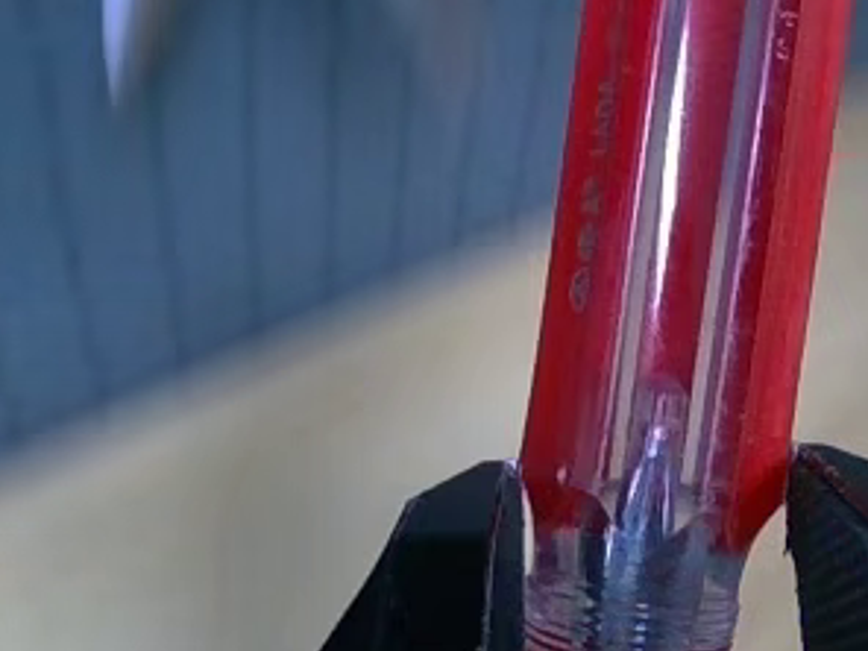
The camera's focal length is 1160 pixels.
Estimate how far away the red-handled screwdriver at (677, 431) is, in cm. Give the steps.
True size ≈ 2.4 cm
Edge pixels: (529, 411), (790, 447)
Size in pixels = √((790 − 529)² + (447 − 411)²) = 263 px
Distance from the camera = focal length × true size / size in pixels = 1160 × 2.4 / 263 = 10.6 cm
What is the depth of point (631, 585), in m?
0.101
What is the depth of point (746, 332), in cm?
10.1
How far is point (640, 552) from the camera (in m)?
0.101
